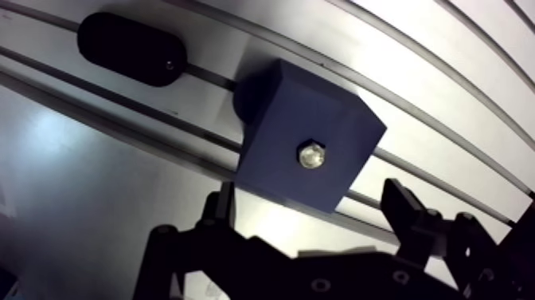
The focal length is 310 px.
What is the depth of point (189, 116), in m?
0.26
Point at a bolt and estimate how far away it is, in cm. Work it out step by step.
Location: (310, 154)
Endpoints: (298, 155), (324, 155)
Span in the image = 324 - 298 = 26 px
Actual span ≈ 1.6 cm
Depth = focal length · actual span / span in the image = 310 · 1.6 / 26 = 19.1 cm
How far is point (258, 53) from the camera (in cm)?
23.4
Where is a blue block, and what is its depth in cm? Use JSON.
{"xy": [279, 112], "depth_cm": 18.0}
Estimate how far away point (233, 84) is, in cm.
25.1
